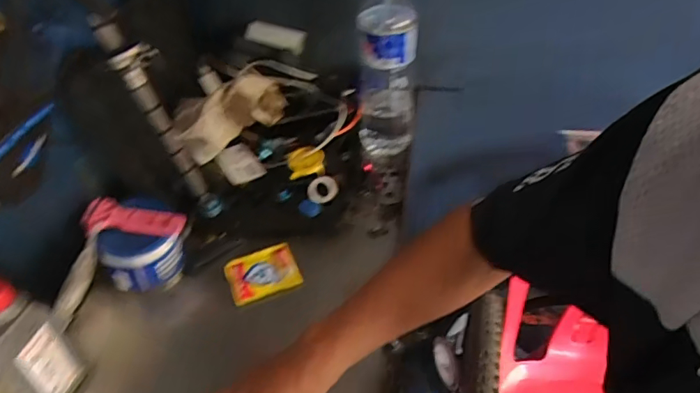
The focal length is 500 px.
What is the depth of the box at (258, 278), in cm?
72.4
